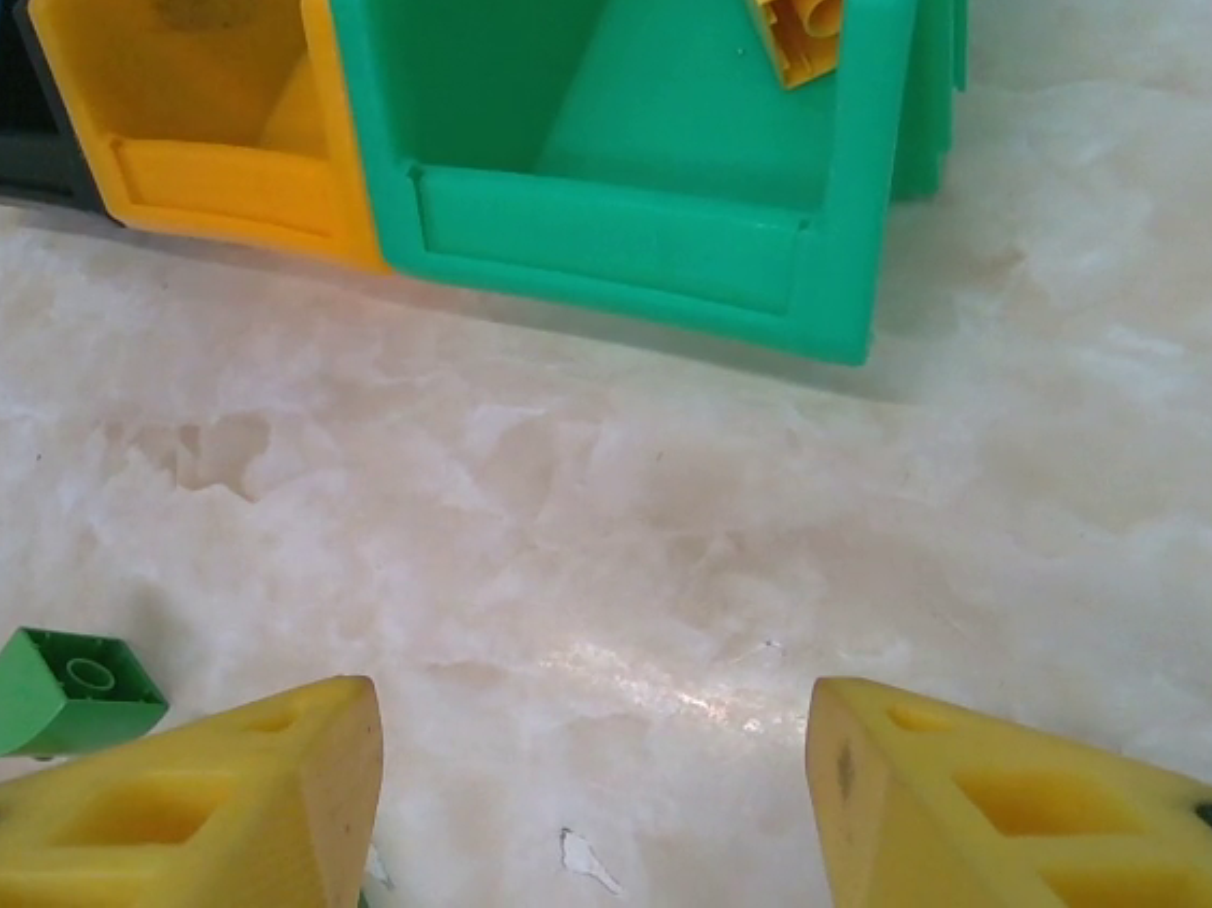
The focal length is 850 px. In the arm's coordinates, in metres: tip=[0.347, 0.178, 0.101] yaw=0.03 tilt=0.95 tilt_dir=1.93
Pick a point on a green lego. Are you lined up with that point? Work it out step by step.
Green lego: at (61, 693)
Spot straight below the gripper: (778, 749)
Offset right in the picture ≈ -0.170 m
Offset up in the picture ≈ 0.015 m
Picture right, in the arm's axes = (cos(yaw), sin(yaw)) = (cos(0.03), sin(0.03)) = (1.000, 0.030)
Picture up, in the arm's axes = (-sin(yaw), cos(yaw)) = (-0.030, 1.000)
Move = offset right × picture right + offset up × picture up = -0.170 × (1.000, 0.030) + 0.015 × (-0.030, 1.000) = (-0.170, 0.010) m
New position = tip + move = (0.347, 0.178) + (-0.170, 0.010) = (0.177, 0.188) m
Length of the move = √((-0.170)² + 0.010²) = 0.170 m
Lined up (within 0.02 m)? 0.170 ≥ 0.02, so no
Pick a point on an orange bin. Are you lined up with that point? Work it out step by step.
Orange bin: at (181, 13)
Spot straight below the gripper: (778, 749)
Offset right in the picture ≈ -0.157 m
Offset up in the picture ≈ 0.218 m
Picture right, in the arm's axes = (cos(yaw), sin(yaw)) = (cos(0.03), sin(0.03)) = (1.000, 0.030)
Picture up, in the arm's axes = (-sin(yaw), cos(yaw)) = (-0.030, 1.000)
Move = offset right × picture right + offset up × picture up = -0.157 × (1.000, 0.030) + 0.218 × (-0.030, 1.000) = (-0.164, 0.213) m
New position = tip + move = (0.347, 0.178) + (-0.164, 0.213) = (0.183, 0.391) m
Length of the move = √((-0.164)² + 0.213²) = 0.269 m
Lined up (within 0.02 m)? 0.269 ≥ 0.02, so no
